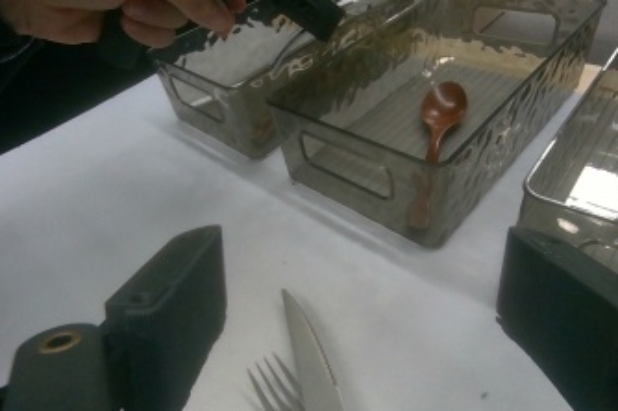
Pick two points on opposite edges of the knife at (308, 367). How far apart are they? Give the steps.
True size ≈ 1.9 cm
Endpoints: (296, 371), (328, 363)
Size in pixels = √((328 - 296)² + (371 - 363)²) = 33 px
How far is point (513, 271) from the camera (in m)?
0.090
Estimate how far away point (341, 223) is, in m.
0.309
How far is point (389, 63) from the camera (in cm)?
39.9
